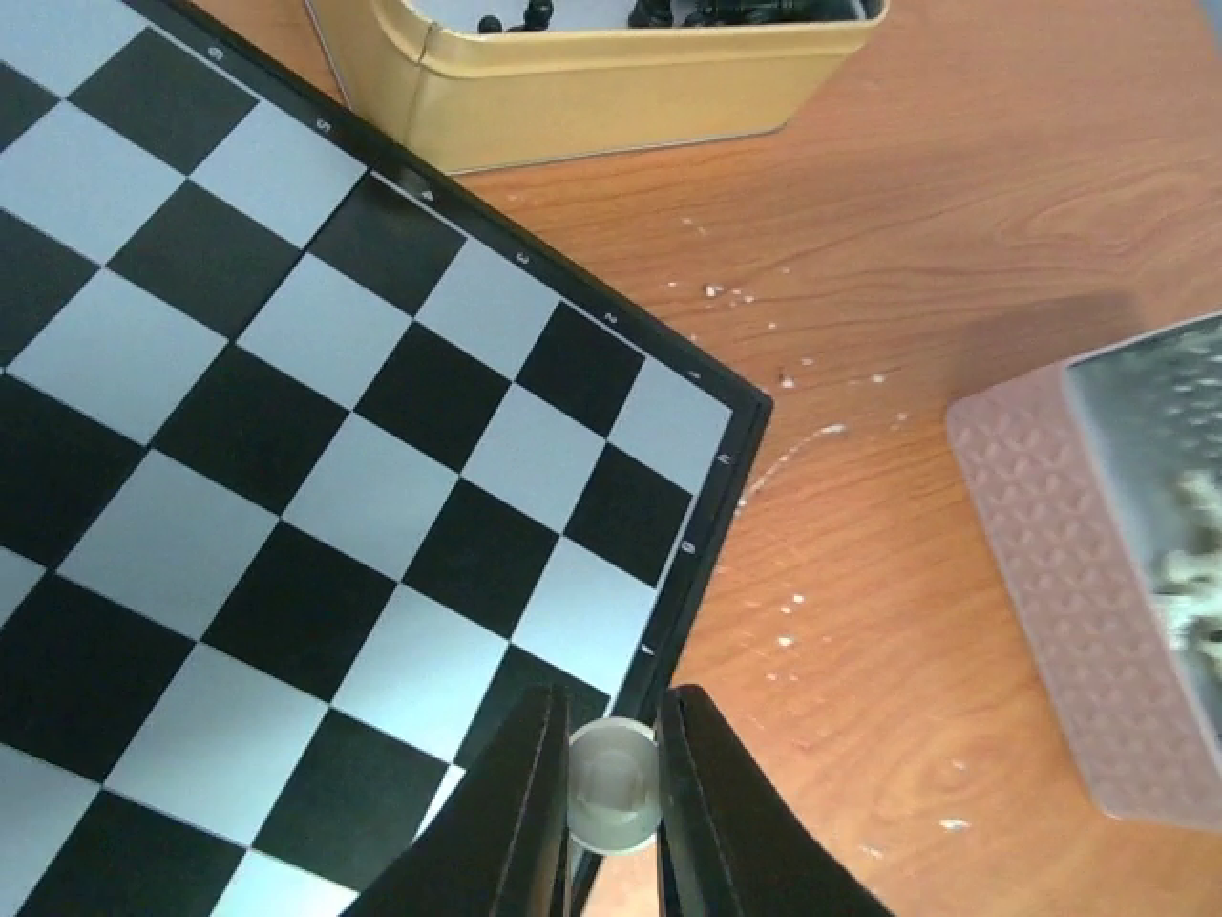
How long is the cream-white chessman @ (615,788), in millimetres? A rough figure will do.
14
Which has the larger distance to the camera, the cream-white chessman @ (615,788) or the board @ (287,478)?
board
